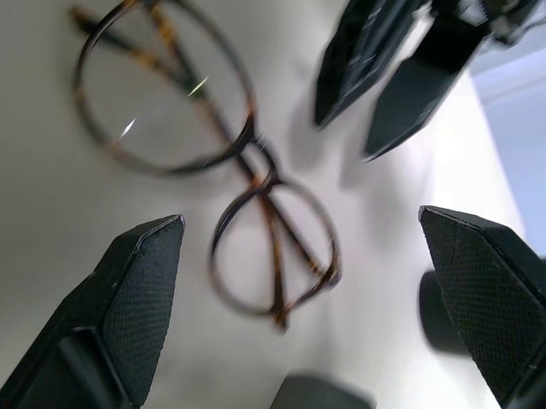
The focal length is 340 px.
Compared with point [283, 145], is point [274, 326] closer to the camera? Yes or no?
Yes
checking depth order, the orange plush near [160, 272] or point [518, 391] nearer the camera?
I can't spot any orange plush.
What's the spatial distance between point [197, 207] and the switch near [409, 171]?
I don't see any switch in this image.
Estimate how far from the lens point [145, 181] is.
10.6 centimetres
